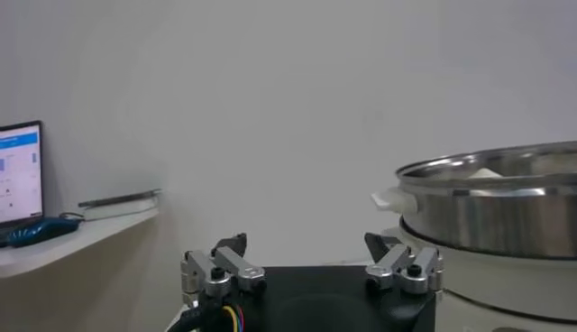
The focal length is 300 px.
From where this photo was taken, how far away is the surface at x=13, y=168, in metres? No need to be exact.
~0.65 m.
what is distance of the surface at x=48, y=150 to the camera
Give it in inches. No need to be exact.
~27 in.
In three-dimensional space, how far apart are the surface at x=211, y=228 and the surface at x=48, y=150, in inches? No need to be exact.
~16 in.
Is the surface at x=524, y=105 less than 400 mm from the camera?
No.
